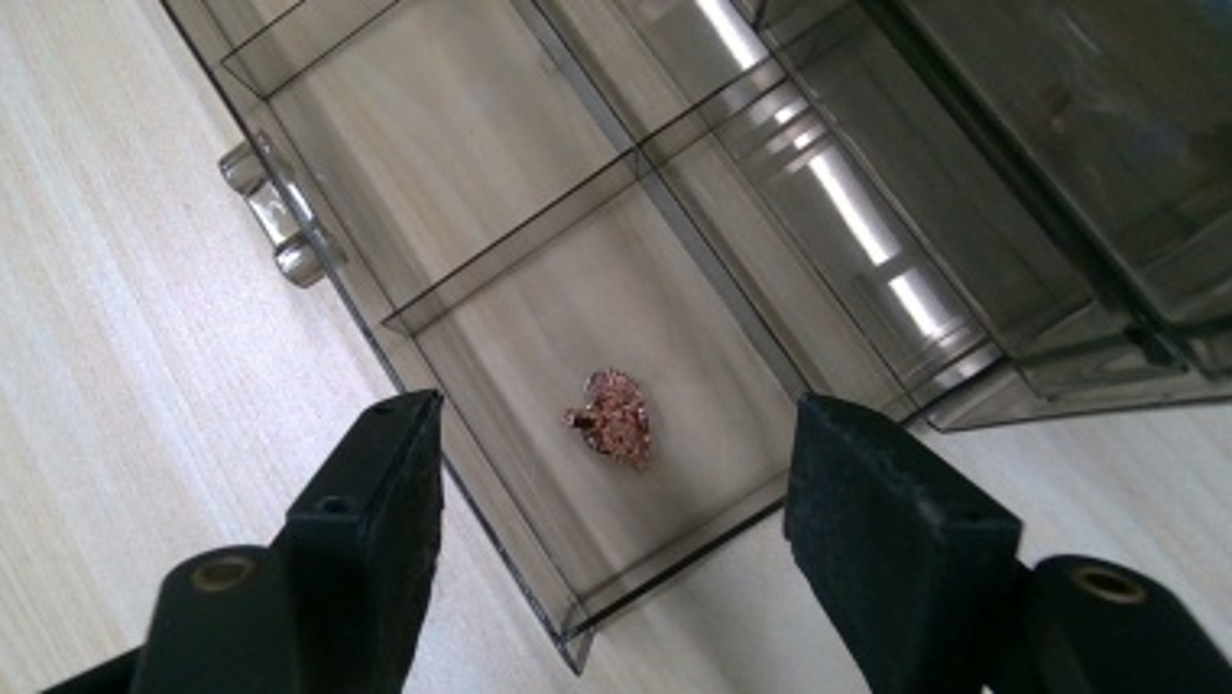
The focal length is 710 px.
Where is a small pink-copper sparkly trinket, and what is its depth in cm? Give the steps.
Pixel: (614, 413)
Edges: (588, 398), (653, 441)
Apparent span = √((653 − 588)² + (441 − 398)²) = 78 px
Actual span ≈ 1.7 cm
Distance = focal length × actual span / apparent span = 710 × 1.7 / 78 = 15.5 cm
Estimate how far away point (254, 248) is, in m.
0.172
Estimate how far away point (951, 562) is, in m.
0.067
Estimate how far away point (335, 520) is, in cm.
6.8
